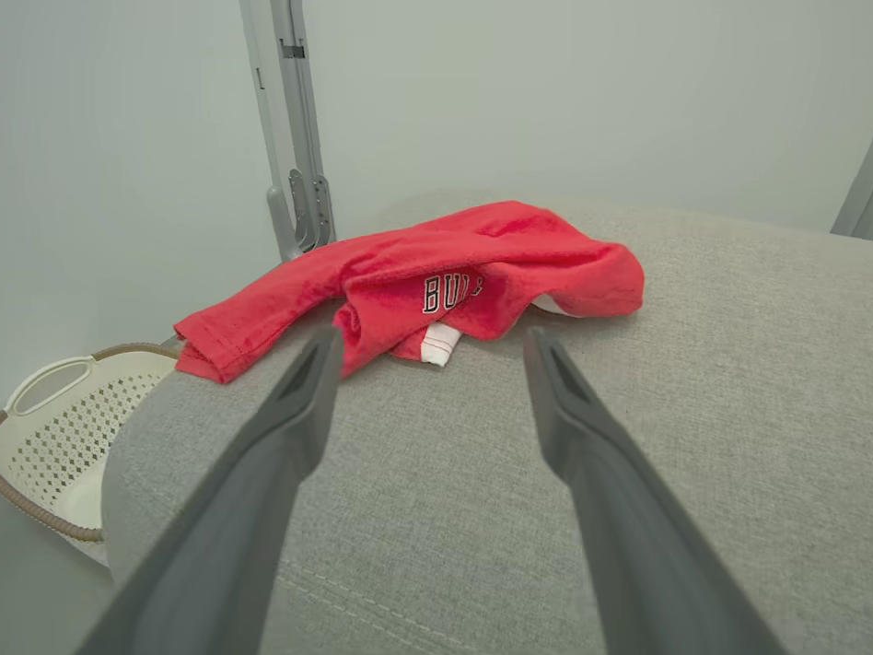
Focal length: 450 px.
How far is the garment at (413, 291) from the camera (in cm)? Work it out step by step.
Physical size: about 29.6 cm
Endpoints: (187, 342), (623, 245)
Size in the image = sqrt((623 - 187)^2 + (342 - 245)^2) = 447 px
Depth = focal length * physical size / size in the image = 450 * 29.6 / 447 = 29.8 cm
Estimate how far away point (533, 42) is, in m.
0.725
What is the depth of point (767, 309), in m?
0.310
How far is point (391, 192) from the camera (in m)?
0.964
